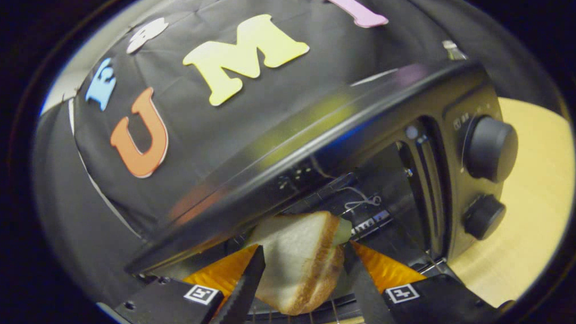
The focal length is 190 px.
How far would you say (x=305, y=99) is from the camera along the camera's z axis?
0.476 metres

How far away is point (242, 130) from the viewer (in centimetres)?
49.7

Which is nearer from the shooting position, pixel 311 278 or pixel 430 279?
pixel 430 279

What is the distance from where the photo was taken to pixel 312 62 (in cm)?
46.1

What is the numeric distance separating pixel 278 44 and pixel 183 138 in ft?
1.427

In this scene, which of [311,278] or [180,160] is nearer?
[311,278]

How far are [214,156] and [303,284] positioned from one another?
1.574ft

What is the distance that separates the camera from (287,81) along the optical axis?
1.553 ft

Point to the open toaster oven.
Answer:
[448,155]

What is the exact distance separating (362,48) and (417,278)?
2.074 ft

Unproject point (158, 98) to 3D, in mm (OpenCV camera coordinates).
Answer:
(-456, -268, 498)

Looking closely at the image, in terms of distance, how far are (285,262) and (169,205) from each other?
0.598m

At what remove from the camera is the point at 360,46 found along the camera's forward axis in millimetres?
439

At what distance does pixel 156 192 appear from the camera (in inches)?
21.07

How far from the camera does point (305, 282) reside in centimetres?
10.0

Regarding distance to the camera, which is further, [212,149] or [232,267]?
[212,149]

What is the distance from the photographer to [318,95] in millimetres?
472

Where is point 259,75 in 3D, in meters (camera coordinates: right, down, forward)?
(-0.088, -0.286, 0.478)

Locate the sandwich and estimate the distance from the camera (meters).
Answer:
[301,260], 0.114 meters
